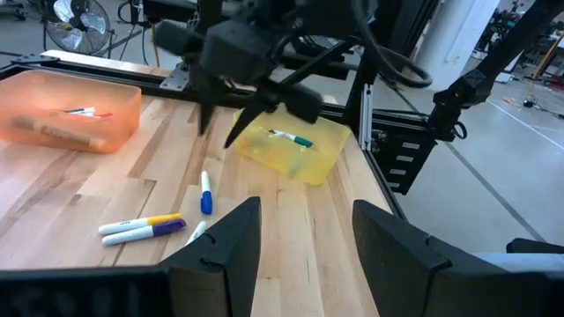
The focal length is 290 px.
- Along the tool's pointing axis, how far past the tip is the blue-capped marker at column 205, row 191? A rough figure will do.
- ~262 mm
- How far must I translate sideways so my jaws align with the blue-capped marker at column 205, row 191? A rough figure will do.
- 121 mm to the left
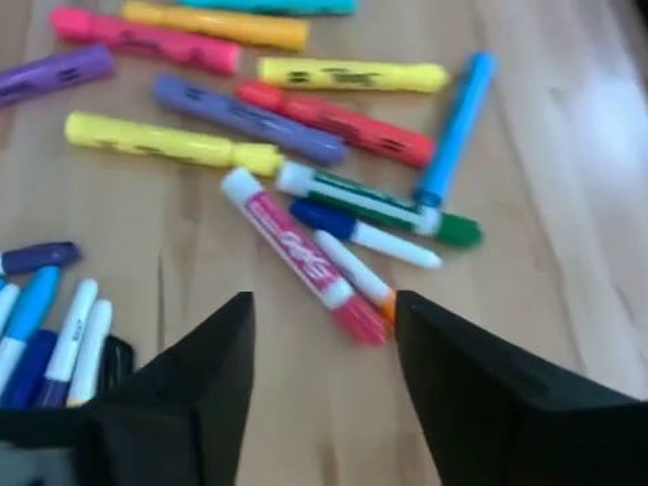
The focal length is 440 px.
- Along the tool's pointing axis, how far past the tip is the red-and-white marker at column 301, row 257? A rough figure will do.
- ~119 mm
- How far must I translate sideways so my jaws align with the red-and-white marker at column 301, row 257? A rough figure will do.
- 5 mm to the left
